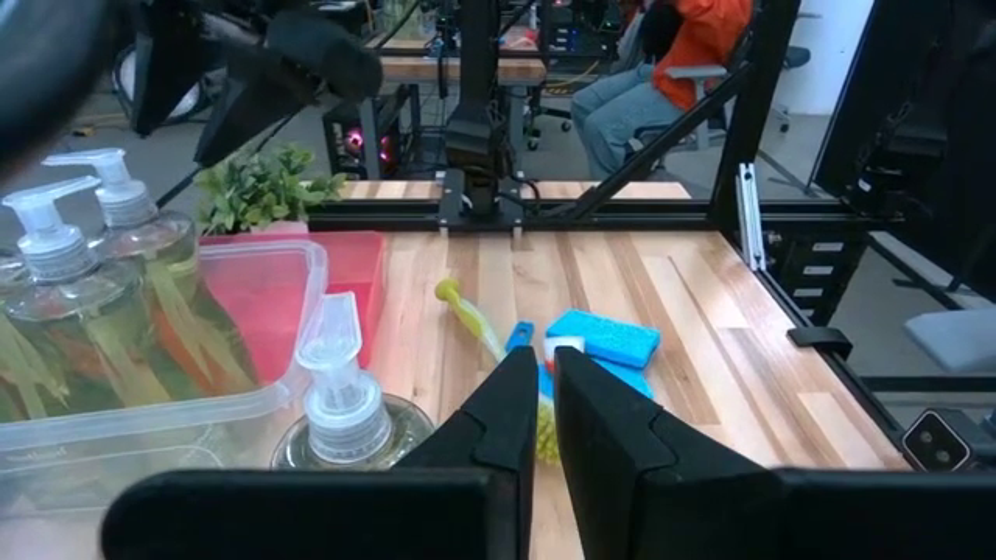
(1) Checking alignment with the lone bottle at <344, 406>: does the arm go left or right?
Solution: Left.
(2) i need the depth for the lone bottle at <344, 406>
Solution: It's 163 millimetres away.
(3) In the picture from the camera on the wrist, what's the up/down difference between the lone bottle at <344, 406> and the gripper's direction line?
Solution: Looks like 37 millimetres down.
